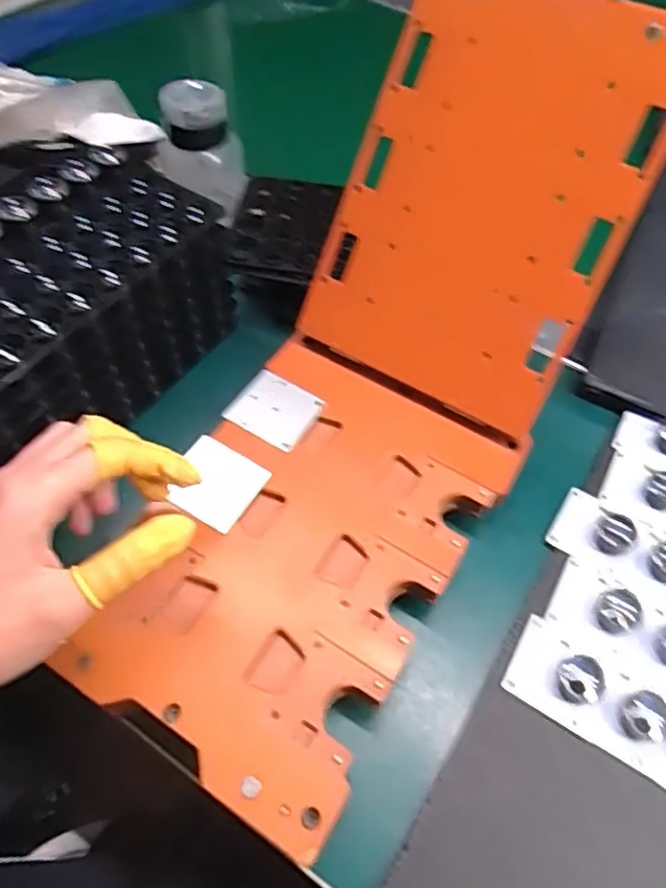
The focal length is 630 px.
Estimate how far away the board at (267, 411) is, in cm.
38.9
